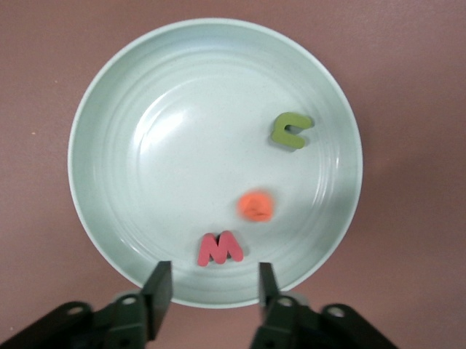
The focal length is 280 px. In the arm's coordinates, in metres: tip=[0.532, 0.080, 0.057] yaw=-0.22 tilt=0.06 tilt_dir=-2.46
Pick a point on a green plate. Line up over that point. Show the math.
Green plate: pixel (117, 131)
Spot straight below the gripper: (222, 242)
Gap right in the picture ~ -0.073 m
Gap up in the picture ~ 0.085 m
Picture right, in the arm's axes = (cos(yaw), sin(yaw)) = (cos(-0.22), sin(-0.22)) = (0.976, -0.218)
Picture up, in the arm's axes = (-sin(yaw), cos(yaw)) = (0.218, 0.976)
Move = gap right * picture right + gap up * picture up = -0.073 * (0.976, -0.218) + 0.085 * (0.218, 0.976) = (-0.053, 0.099) m
Target = tip + move = (0.532, 0.080) + (-0.053, 0.099) = (0.479, 0.179) m
Length of the move = sqrt((-0.053)**2 + 0.099**2) = 0.112 m
Lined up before moving (within 0.02 m)? 0.112 >= 0.02, so no
